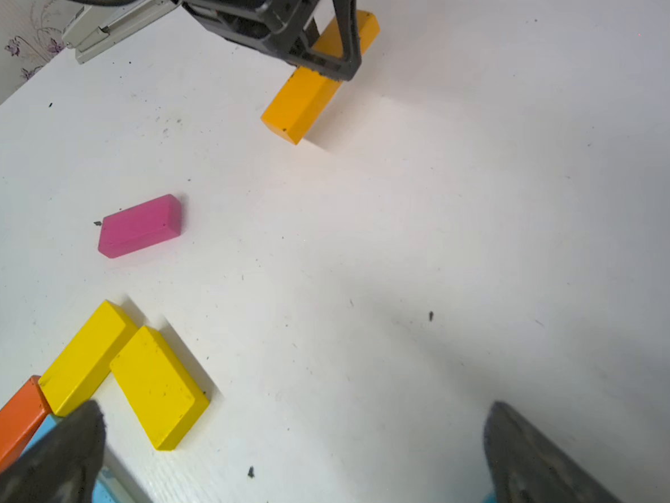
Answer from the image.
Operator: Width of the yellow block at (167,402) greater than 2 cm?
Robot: Yes.
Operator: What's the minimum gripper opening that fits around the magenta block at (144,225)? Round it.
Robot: 3 cm.
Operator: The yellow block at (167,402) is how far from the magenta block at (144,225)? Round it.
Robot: 12 cm.
